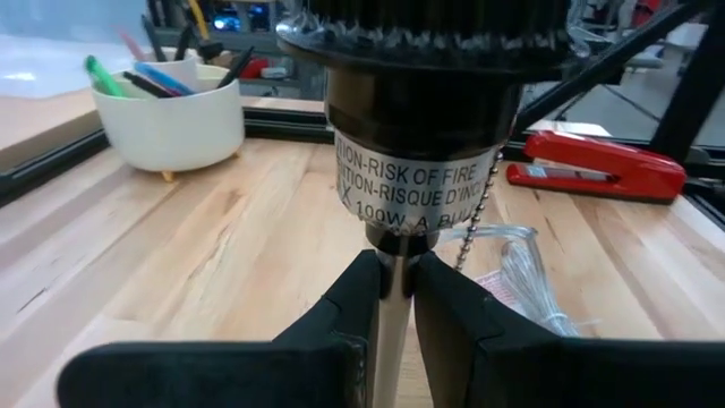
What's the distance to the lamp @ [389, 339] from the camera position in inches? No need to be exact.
4
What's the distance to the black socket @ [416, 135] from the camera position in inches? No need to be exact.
3
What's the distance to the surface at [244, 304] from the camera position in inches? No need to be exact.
10
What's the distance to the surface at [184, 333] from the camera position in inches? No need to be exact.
10
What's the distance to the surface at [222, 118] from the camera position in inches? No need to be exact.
16
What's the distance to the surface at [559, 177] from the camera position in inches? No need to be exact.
16
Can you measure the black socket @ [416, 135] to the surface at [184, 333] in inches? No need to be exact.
9
